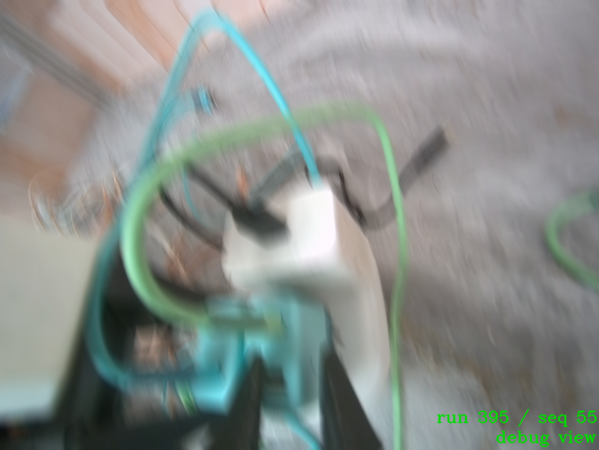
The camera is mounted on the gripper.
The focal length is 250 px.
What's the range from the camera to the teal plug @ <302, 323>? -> ~9.8 cm
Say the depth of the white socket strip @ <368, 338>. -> ~11.9 cm
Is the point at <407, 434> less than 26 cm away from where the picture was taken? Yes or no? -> yes
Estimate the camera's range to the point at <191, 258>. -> ~25.3 cm
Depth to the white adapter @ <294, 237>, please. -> ~9.8 cm
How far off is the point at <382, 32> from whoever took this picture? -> ~22.9 cm
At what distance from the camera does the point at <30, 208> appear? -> ~57.2 cm
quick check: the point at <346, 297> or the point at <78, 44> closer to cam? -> the point at <346, 297>
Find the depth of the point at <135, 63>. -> ~53.4 cm
